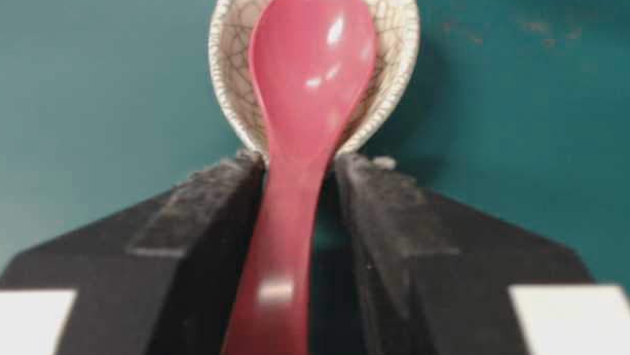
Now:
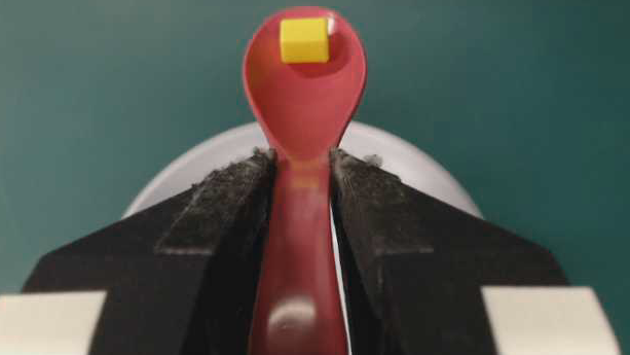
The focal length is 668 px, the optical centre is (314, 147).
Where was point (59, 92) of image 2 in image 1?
out of view
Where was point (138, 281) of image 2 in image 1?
on the gripper
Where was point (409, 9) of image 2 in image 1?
out of view
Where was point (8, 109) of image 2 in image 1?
out of view
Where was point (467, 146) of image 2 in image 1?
out of view
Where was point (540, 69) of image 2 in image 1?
out of view
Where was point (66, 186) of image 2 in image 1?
out of view
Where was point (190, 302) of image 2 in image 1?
on the gripper
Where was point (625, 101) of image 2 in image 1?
out of view
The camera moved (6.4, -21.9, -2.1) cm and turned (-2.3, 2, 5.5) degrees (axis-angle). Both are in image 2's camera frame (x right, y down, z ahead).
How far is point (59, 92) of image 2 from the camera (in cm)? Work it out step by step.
Same point in image 1: out of view, so can't triangulate
Depth by eye ≈ 39.3 cm
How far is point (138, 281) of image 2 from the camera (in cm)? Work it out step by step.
Same point in image 1: it moves with the camera, so can't triangulate
Depth by eye ≈ 8.2 cm
